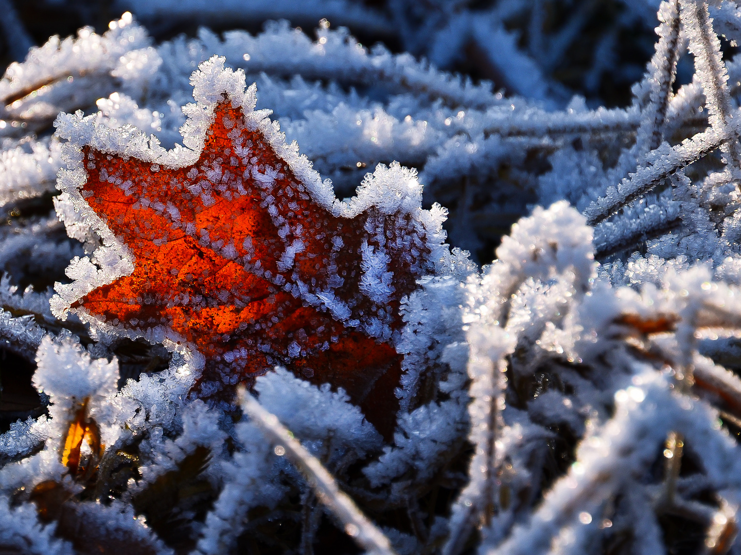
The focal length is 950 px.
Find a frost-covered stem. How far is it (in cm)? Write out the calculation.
Position in the image: (655, 173)
Opposite edges: (586, 217), (729, 130)
Span in pixels = √((729 − 586)² + (217 − 130)²) = 167 px
True span ≈ 2.6 cm
Distance from the camera = focal length × true span / span in pixels = 950 × 2.6 / 167 = 14.8 cm
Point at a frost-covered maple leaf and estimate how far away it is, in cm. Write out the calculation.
Position in the image: (247, 247)
Opposite edges: (60, 173), (398, 312)
Span in pixels = √((398 − 60)² + (312 − 173)²) = 365 px
True span ≈ 5.2 cm
Distance from the camera = focal length × true span / span in pixels = 950 × 5.2 / 365 = 13.5 cm
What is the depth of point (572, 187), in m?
0.175
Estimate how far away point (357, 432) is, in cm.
12.9
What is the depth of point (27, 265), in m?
0.177
